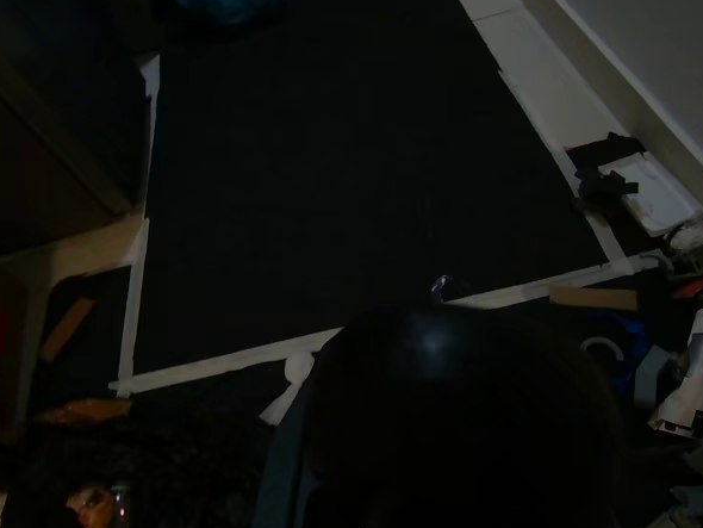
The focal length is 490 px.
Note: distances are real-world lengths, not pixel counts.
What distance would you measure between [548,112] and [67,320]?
1.115 metres

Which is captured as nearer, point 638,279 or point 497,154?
point 638,279

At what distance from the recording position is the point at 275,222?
1032 mm

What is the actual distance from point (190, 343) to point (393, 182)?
519 millimetres

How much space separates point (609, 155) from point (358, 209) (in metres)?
0.513

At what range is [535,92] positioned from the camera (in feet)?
3.588

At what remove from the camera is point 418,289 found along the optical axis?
880 mm

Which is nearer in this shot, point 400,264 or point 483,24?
point 400,264

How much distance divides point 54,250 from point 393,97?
2.872ft

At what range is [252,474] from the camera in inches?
29.22

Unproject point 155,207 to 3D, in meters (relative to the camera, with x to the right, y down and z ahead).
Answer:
(-0.453, -0.129, 1.125)

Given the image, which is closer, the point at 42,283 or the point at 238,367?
the point at 238,367

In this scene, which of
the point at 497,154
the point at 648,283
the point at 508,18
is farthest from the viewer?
the point at 508,18

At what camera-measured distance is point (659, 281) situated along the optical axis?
0.781 metres

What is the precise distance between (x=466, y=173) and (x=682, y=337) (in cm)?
48.8

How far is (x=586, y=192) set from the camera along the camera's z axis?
0.871 meters

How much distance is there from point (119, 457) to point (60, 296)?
46.7cm

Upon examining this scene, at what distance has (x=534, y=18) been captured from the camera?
1237 mm

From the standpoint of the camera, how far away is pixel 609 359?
2.420ft

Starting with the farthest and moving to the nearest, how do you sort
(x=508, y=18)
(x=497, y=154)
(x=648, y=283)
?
(x=508, y=18)
(x=497, y=154)
(x=648, y=283)

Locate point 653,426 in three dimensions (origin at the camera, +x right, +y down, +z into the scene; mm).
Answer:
(417, 224, 659)

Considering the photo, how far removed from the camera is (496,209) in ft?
3.081

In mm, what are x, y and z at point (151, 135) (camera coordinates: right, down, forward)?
(-523, -337, 1270)
